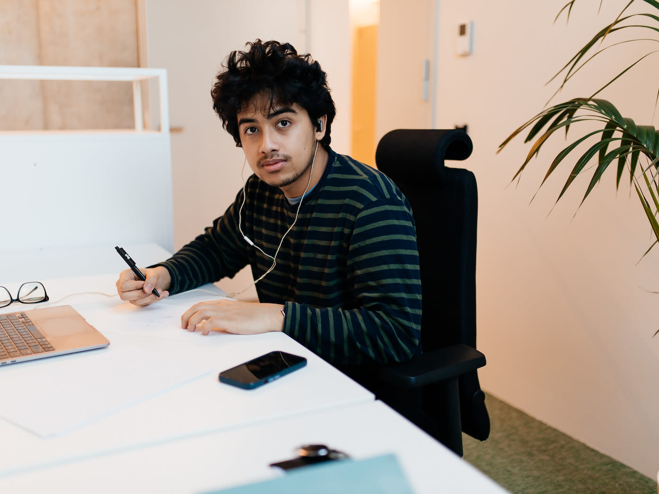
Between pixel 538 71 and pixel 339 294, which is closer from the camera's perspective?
pixel 339 294

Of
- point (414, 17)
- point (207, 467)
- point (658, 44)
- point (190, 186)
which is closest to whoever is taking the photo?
point (207, 467)

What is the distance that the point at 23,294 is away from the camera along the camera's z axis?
4.53 ft

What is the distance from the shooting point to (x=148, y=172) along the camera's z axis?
2.07m

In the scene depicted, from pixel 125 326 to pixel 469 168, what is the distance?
176cm

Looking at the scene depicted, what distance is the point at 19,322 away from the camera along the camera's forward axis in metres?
1.18

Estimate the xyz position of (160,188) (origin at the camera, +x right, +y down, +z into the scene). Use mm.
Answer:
(-579, -199, 2094)

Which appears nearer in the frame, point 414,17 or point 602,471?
point 602,471

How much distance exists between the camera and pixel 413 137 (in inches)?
54.2

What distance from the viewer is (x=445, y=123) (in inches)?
105

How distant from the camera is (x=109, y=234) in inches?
79.9

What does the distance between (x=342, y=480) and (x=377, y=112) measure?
111 inches

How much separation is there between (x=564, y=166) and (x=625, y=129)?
2.55 feet

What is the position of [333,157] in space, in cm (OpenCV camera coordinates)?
(1, -20, 140)

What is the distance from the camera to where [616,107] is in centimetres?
195

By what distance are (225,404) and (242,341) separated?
262mm

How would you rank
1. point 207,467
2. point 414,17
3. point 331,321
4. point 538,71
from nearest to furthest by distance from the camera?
point 207,467
point 331,321
point 538,71
point 414,17

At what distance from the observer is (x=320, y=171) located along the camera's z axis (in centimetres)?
140

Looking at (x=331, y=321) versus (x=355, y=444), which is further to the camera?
(x=331, y=321)

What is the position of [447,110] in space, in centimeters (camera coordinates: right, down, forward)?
(51, -59, 265)

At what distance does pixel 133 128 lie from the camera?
11.2ft

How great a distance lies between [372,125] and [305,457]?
12.8ft

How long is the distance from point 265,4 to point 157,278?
244 centimetres
